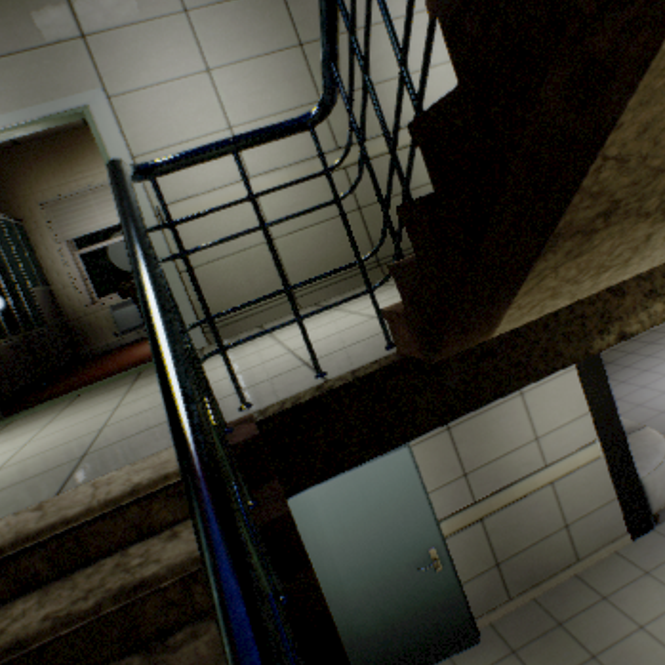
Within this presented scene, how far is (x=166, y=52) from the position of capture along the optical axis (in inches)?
195

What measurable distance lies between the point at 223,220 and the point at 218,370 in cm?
193

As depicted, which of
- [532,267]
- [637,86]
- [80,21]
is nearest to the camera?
[637,86]

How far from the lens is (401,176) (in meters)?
1.90

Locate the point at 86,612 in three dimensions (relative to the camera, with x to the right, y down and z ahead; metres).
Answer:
(-0.63, 0.72, 1.68)

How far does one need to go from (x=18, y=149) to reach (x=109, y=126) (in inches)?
213

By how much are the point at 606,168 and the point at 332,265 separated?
4145 millimetres

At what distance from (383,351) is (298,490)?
2.11 feet

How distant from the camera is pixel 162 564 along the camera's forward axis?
1.75 metres

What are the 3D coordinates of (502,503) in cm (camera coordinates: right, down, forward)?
(166, 164, 582)

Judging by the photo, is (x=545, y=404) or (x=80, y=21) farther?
(x=545, y=404)

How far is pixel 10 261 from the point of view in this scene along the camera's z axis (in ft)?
25.9

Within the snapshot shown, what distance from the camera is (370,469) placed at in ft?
17.6

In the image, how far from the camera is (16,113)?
4.76 metres

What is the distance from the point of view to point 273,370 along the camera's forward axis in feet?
9.73

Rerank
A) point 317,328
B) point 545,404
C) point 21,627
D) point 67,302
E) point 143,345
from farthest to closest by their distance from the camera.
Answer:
point 67,302 → point 143,345 → point 545,404 → point 317,328 → point 21,627

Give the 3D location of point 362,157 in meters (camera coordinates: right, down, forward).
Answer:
(0.12, -0.63, 2.16)

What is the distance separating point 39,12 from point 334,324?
11.3 feet

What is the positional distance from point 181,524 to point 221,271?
3416 mm

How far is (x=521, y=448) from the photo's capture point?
586 cm

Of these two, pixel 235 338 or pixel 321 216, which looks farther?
pixel 321 216

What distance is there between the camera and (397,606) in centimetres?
555

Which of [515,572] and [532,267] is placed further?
[515,572]
